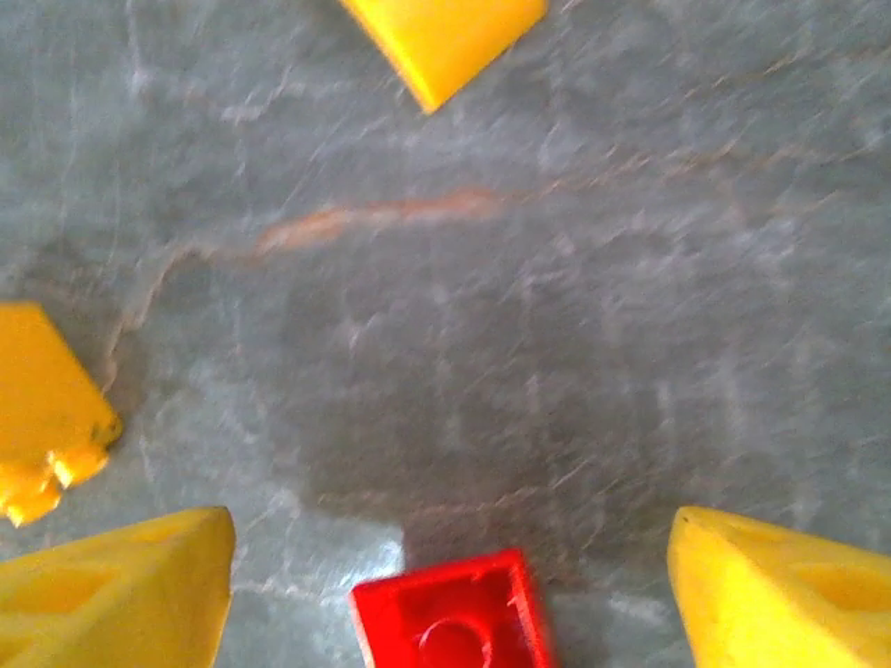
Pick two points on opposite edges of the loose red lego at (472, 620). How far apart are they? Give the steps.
Physical size: about 3.4 cm
Endpoints: (363, 645), (536, 606)
Apparent size = sqrt((536 - 363)^2 + (645 - 606)^2) = 177 px
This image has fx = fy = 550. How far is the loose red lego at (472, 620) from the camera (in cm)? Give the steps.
Distance = focal length * physical size / apparent size = 550 * 3.4 / 177 = 10.6 cm
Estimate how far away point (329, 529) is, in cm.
12.3
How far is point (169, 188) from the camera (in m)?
0.126
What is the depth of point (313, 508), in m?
0.123
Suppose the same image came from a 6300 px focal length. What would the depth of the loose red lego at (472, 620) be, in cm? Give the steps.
Distance = focal length * physical size / apparent size = 6300 * 3.4 / 177 = 121.0 cm
